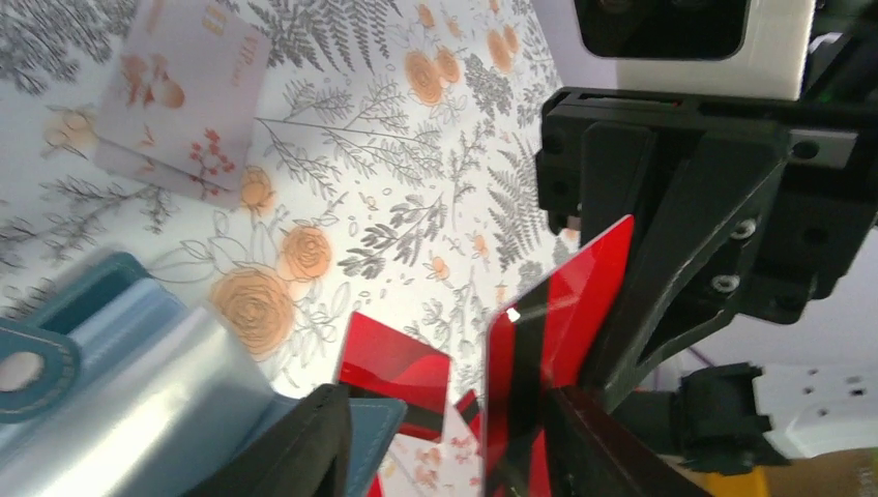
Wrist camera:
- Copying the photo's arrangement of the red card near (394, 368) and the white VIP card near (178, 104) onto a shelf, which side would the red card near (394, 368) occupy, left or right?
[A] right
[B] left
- A
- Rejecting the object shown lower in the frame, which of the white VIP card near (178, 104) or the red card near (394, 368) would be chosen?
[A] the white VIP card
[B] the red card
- A
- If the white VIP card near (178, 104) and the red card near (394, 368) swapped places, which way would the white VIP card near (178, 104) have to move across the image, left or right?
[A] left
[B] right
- B
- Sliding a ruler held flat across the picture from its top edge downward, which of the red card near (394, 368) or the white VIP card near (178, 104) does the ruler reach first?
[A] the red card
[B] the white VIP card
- B
